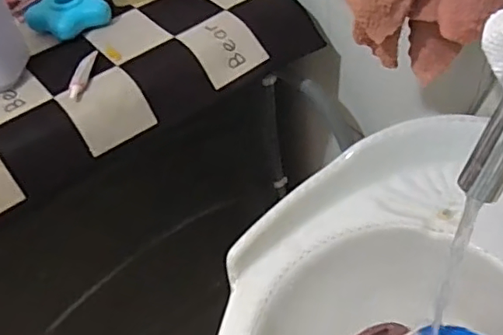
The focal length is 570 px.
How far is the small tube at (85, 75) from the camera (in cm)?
65.1
